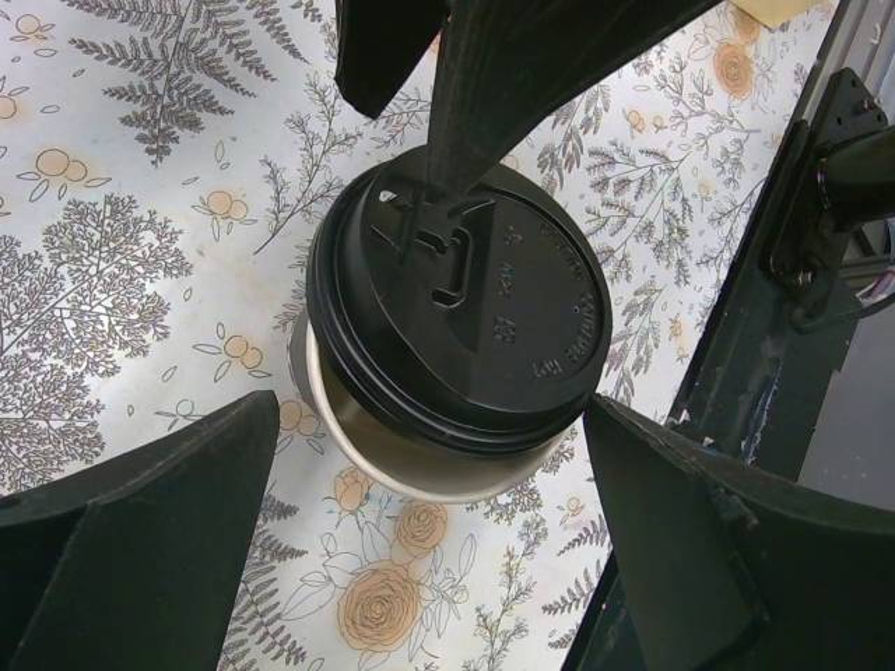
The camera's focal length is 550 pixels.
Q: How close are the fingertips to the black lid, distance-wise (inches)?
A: 1.2 in from the fingertips.
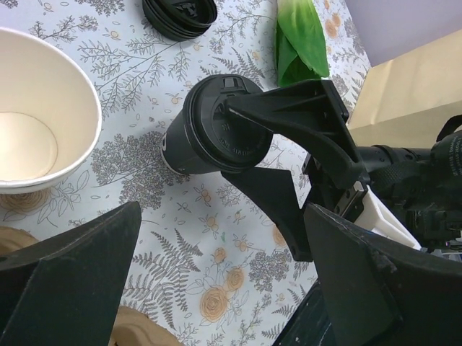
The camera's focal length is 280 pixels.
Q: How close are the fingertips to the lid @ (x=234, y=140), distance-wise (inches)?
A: 4.1 in from the fingertips.
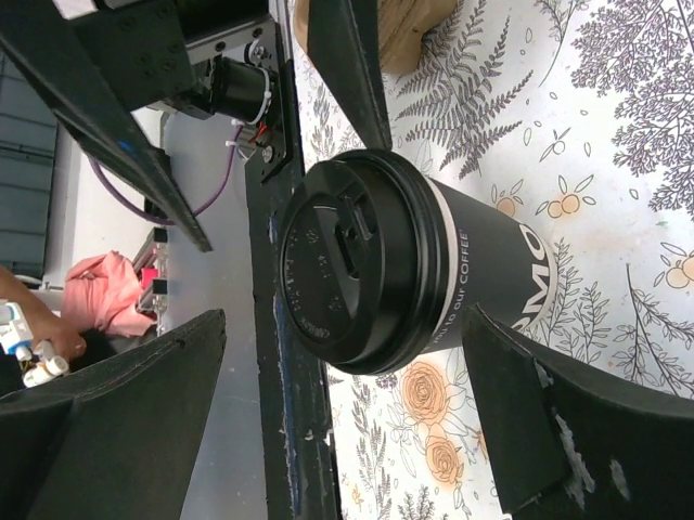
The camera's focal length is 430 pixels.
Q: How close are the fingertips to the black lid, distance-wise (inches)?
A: 1.0 in from the fingertips.
